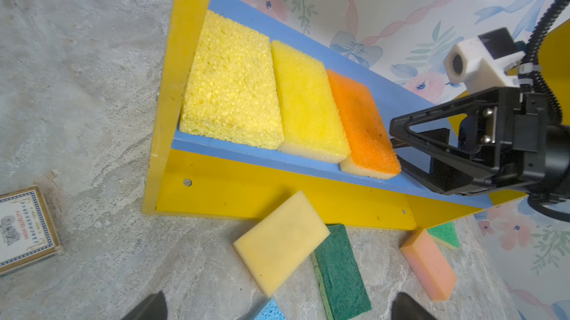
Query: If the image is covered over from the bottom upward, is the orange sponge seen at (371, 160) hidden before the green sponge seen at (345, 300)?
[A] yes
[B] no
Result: B
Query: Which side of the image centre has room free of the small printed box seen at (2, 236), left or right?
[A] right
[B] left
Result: A
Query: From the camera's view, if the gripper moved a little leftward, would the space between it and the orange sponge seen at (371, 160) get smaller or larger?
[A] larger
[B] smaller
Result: A
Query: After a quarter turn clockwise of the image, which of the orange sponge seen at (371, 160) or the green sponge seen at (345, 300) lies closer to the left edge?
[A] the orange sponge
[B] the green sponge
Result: B
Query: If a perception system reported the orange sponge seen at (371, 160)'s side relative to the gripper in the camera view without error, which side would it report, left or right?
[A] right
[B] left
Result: A
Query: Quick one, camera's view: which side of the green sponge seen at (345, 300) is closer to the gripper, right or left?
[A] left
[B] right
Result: A
